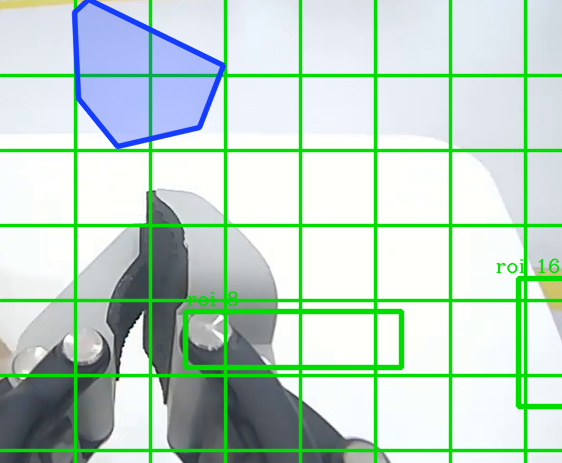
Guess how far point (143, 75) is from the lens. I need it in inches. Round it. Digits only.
59

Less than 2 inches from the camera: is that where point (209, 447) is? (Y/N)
N.

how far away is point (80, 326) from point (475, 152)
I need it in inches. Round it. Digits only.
55

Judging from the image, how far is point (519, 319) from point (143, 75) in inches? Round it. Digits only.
58

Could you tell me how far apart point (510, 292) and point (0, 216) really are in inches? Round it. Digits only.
14

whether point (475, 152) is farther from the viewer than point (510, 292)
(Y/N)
Y.

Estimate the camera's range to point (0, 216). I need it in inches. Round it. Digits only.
12

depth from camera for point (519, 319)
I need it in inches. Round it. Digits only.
12

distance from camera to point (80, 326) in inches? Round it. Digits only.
3

